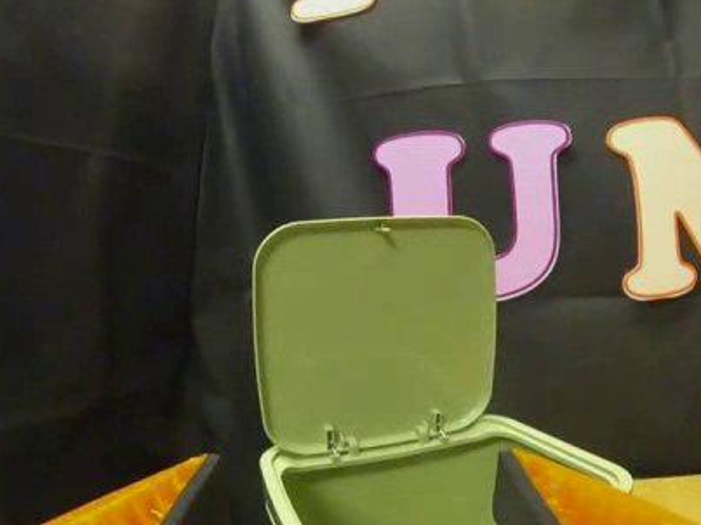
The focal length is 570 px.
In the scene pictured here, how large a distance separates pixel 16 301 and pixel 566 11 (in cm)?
91.5

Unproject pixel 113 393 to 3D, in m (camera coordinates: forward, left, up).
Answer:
(0.715, 0.335, -0.218)

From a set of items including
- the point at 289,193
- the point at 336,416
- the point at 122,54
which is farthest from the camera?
the point at 289,193

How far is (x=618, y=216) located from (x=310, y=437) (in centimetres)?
58.2

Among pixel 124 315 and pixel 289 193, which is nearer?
pixel 124 315

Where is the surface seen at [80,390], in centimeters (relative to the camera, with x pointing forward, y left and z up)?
(64.9, 35.4, -19.8)

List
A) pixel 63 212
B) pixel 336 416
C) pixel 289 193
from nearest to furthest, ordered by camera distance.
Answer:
pixel 336 416 < pixel 63 212 < pixel 289 193

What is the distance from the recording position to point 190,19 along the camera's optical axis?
87.0cm

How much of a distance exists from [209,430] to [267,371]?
2.154ft

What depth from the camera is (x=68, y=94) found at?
616mm

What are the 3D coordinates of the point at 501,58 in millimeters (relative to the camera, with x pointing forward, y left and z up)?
(788, -239, 363)

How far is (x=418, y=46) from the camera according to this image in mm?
839

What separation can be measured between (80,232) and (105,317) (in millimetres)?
138

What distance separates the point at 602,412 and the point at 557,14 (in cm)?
72.2

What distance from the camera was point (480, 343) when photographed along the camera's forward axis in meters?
0.428

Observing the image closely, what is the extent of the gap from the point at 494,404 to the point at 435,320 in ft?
1.657

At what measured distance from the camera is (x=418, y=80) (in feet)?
2.759

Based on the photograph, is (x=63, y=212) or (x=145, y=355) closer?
(x=63, y=212)

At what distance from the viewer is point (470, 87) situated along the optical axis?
809mm

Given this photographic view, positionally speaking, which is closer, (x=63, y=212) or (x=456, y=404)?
(x=456, y=404)

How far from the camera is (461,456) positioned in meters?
0.424

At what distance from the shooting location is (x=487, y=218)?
2.660 ft

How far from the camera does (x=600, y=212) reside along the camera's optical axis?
742 mm
